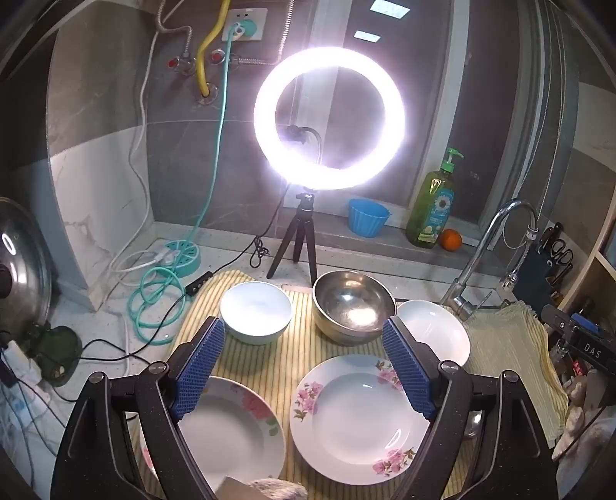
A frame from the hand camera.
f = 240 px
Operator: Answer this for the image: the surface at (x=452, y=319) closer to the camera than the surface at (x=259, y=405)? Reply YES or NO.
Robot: NO
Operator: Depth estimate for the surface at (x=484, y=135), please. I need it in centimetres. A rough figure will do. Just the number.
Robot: 52
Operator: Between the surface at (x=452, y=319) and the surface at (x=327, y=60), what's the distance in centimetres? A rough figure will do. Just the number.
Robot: 54
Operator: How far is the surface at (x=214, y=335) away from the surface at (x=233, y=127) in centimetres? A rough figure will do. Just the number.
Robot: 47
